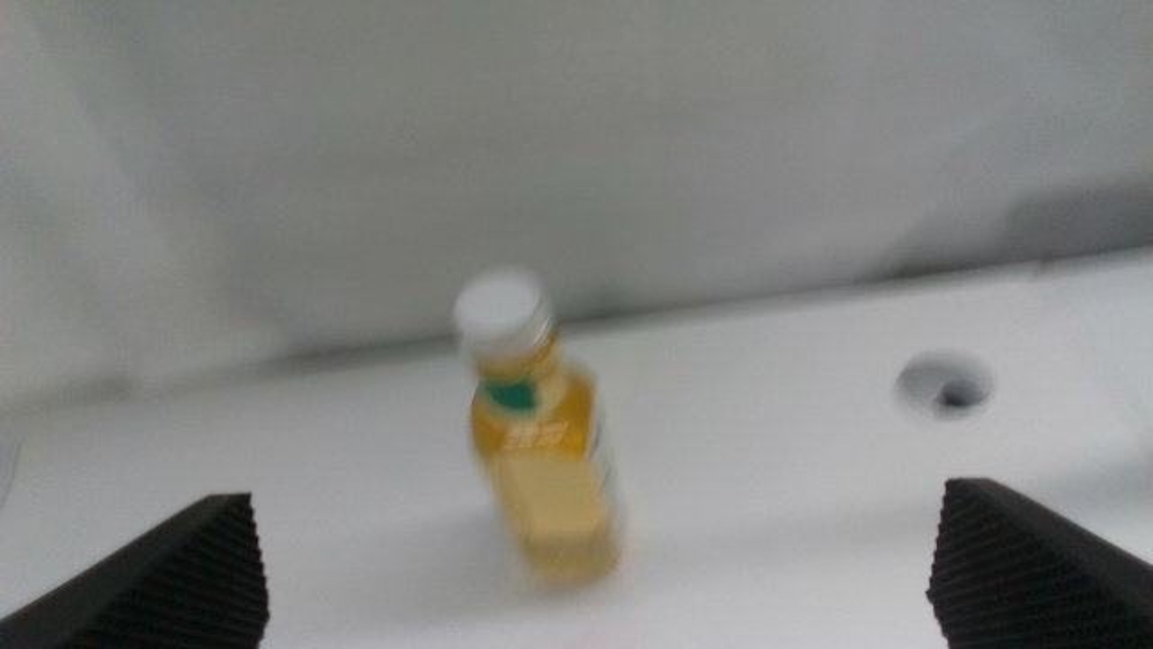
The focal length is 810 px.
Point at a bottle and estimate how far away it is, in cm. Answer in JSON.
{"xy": [537, 440], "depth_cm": 35.5}
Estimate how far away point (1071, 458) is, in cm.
46.3
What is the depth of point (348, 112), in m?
0.485
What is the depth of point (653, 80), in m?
0.490
